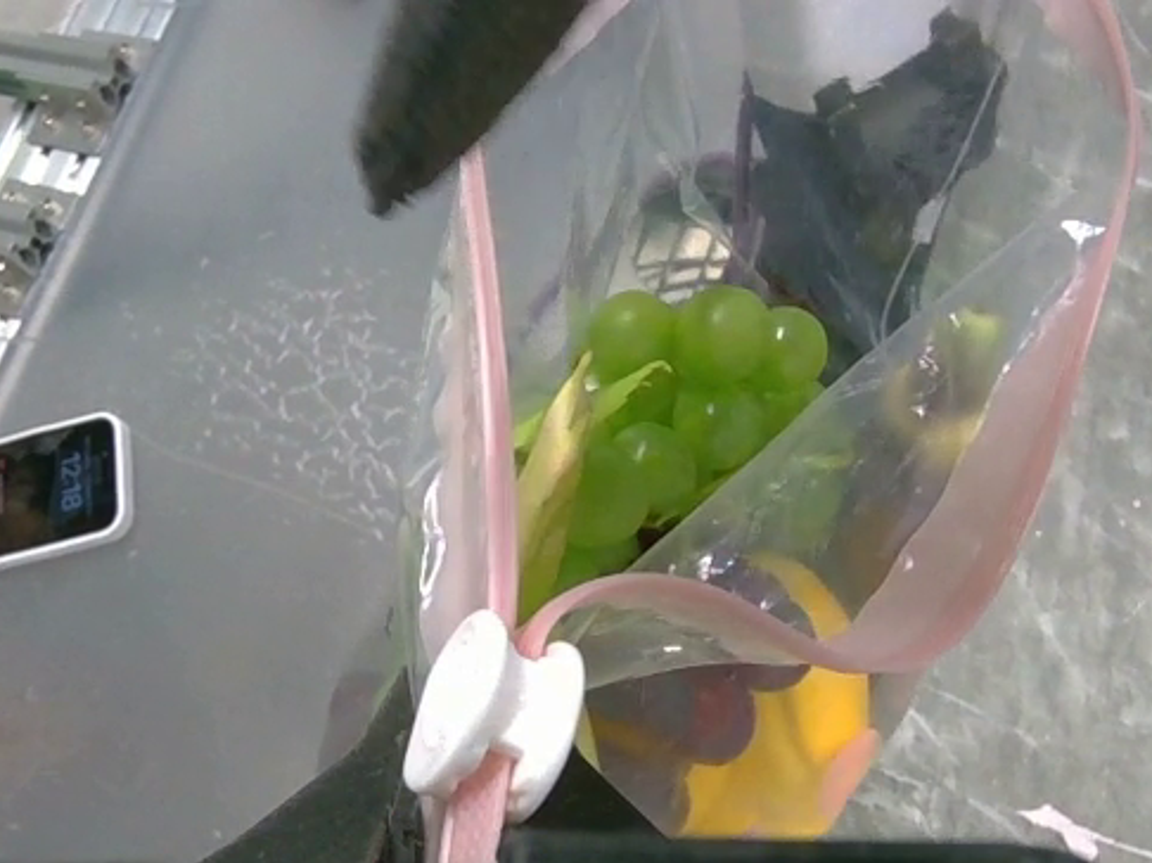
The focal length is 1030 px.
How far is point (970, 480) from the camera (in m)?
0.149
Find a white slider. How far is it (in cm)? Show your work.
Pixel: (501, 700)
Endpoints: (424, 693), (572, 736)
Size in pixels = √((572 - 424)² + (736 - 693)²) = 154 px
True size ≈ 1.3 cm
Depth = focal length · true size / size in pixels = 1030 · 1.3 / 154 = 8.7 cm
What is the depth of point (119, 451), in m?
0.578
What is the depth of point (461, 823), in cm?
8.8
